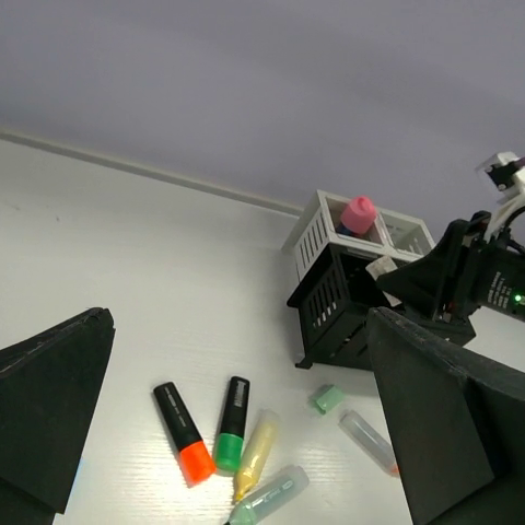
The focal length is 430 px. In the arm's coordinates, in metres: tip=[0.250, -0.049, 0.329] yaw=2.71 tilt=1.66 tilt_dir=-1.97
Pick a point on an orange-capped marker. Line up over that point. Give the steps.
Orange-capped marker: at (194, 456)
Going straight down, the gripper lands: below the picture
Gap right in the picture: about 0.058 m
Gap up in the picture: about 0.068 m
Picture right, in the arm's axes = (cos(yaw), sin(yaw)) = (cos(2.71), sin(2.71)) = (-0.908, 0.418)
Picture up, in the arm's axes = (-sin(yaw), cos(yaw)) = (-0.418, -0.908)
Move = gap right * picture right + gap up * picture up = 0.058 * (-0.908, 0.418) + 0.068 * (-0.418, -0.908) = (-0.081, -0.038) m
Goal = tip + move = (0.250, -0.049) + (-0.081, -0.038) = (0.169, -0.087) m
Length of the move = sqrt((-0.081)^2 + (-0.038)^2) = 0.089 m
Lined up already (within 0.02 m)? 0.089 >= 0.02, so no
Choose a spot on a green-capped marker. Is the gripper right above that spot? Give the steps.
Green-capped marker: at (231, 438)
Going straight down, the gripper lands: below the picture
Gap right in the picture: about 0.095 m
Gap up in the picture: about 0.092 m
Picture right, in the arm's axes = (cos(yaw), sin(yaw)) = (cos(2.71), sin(2.71)) = (-0.908, 0.418)
Picture up, in the arm's axes = (-sin(yaw), cos(yaw)) = (-0.418, -0.908)
Move = gap right * picture right + gap up * picture up = 0.095 * (-0.908, 0.418) + 0.092 * (-0.418, -0.908) = (-0.125, -0.044) m
Goal = tip + move = (0.250, -0.049) + (-0.125, -0.044) = (0.125, -0.093) m
Length of the move = sqrt((-0.125)^2 + (-0.044)^2) = 0.133 m
Lined up (within 0.02 m)? 0.133 >= 0.02, so no
